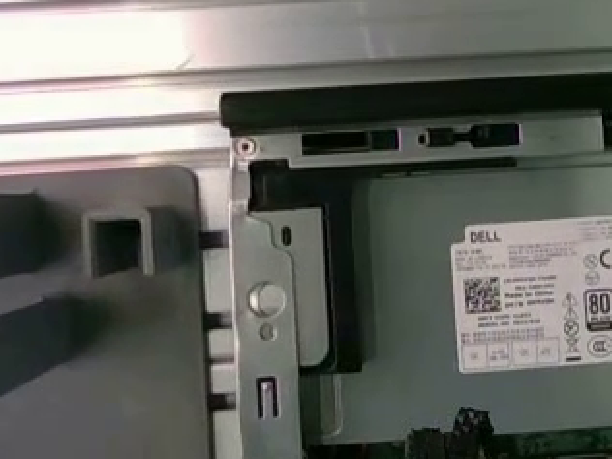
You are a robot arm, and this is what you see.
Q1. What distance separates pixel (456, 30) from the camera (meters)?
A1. 0.369m.

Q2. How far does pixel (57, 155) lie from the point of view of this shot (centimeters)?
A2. 39.2cm.

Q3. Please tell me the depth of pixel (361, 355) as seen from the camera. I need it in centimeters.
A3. 22.2cm.

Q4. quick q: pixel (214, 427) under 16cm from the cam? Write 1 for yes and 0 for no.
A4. 0

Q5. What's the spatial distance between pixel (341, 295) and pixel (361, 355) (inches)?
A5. 0.8in.

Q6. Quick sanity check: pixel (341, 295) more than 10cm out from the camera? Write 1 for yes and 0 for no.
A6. 1

